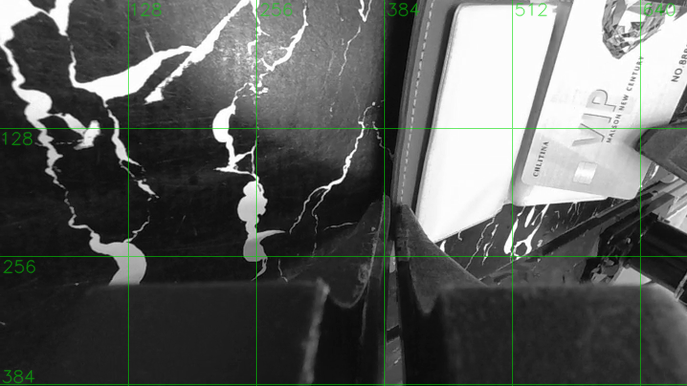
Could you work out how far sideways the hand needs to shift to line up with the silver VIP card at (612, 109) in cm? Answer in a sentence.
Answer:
The off-center distance of the silver VIP card at (612, 109) from the gripper centerline is 9.2 centimetres to the right.
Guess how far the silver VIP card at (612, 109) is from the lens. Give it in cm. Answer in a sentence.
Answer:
The camera sees the silver VIP card at (612, 109) at a depth of 17.1 centimetres.
